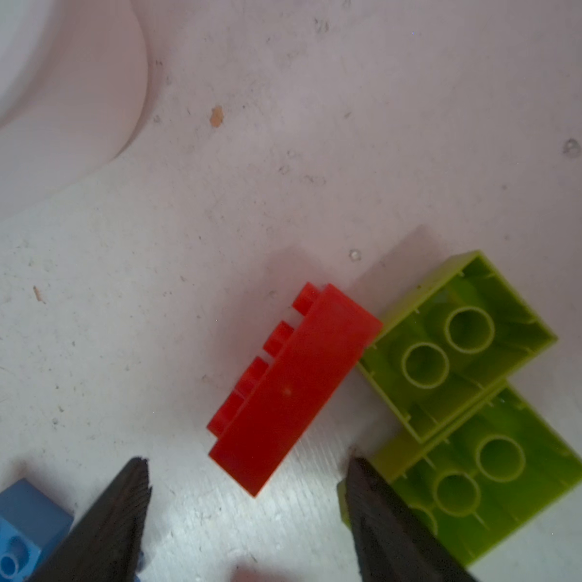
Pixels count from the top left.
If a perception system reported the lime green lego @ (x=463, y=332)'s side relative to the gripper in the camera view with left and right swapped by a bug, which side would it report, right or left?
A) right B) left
B

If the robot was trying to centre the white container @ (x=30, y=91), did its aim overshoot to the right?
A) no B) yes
B

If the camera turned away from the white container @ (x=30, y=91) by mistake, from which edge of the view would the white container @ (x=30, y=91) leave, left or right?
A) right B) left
B

